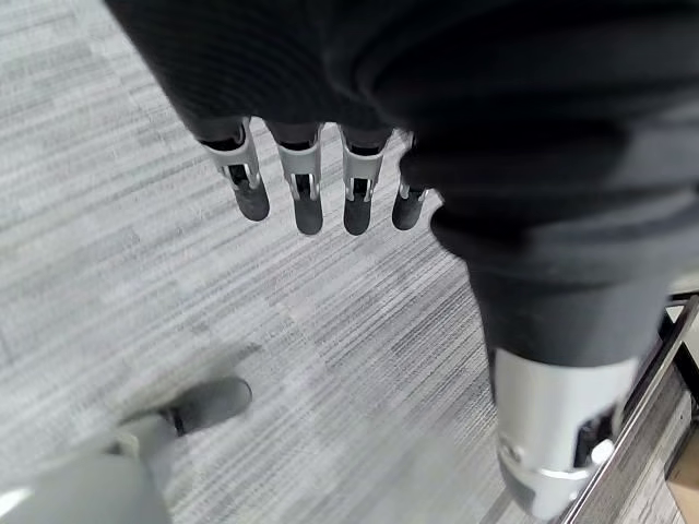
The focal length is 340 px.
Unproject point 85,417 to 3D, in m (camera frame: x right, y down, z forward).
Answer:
(-0.354, 0.178, 0.447)

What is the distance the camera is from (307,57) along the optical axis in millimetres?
64

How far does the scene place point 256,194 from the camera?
15.6cm

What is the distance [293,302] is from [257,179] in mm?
426

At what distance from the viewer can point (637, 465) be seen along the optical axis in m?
0.775

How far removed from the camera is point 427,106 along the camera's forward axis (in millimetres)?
56

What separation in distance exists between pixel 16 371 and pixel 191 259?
0.252 metres

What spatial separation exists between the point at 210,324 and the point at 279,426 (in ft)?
0.614

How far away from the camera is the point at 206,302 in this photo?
523 mm

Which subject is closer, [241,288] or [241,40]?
[241,40]

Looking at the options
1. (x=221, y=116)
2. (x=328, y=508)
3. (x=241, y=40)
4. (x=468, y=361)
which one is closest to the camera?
(x=241, y=40)

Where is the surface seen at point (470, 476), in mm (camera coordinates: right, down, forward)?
(199, 344, 605)

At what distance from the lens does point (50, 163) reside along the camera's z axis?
0.501 m

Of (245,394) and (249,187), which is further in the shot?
(245,394)

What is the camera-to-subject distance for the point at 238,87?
2.89 inches

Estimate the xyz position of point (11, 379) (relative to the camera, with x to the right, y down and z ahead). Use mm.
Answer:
(-438, 124, 430)

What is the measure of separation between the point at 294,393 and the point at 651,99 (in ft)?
1.807

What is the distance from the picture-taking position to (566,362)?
64mm

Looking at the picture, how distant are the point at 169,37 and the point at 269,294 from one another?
1.670ft

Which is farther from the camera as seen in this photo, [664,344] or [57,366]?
[664,344]

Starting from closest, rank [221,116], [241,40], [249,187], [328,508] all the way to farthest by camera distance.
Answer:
[241,40] → [221,116] → [249,187] → [328,508]

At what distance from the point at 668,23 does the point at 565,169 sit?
0.018 m

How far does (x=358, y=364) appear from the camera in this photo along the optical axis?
0.577 metres
